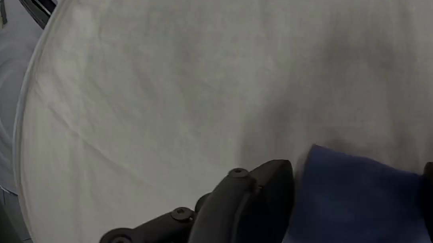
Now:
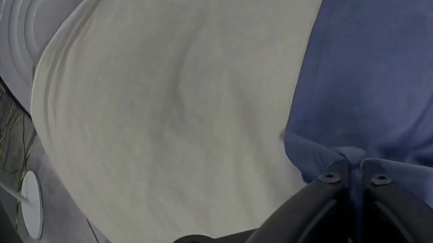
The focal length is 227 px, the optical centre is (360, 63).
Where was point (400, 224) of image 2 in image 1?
on the gripper
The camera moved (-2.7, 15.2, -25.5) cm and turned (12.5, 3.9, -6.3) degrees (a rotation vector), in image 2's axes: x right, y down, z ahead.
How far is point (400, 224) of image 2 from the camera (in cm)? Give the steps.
Same point in image 1: it moves with the camera, so can't triangulate
Estimated depth: about 6.0 cm
